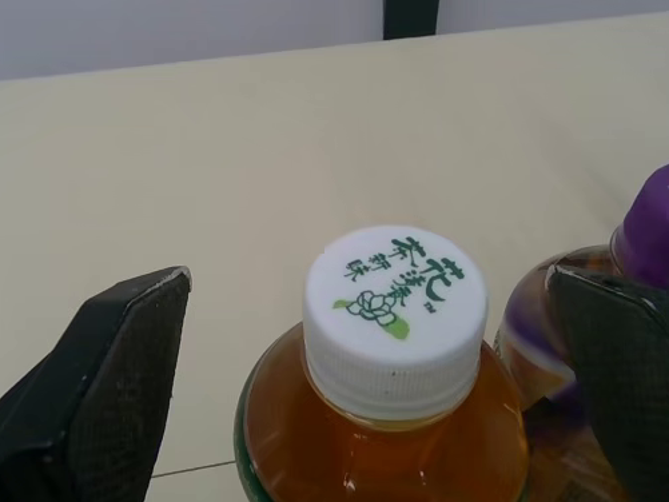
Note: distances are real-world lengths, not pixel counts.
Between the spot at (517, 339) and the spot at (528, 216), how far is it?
8.5in
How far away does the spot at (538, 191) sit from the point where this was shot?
13.6in
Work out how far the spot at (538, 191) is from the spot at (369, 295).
11.8in
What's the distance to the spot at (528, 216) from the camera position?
12.9in
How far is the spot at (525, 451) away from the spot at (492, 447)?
0.5in
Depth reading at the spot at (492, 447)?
3.7in
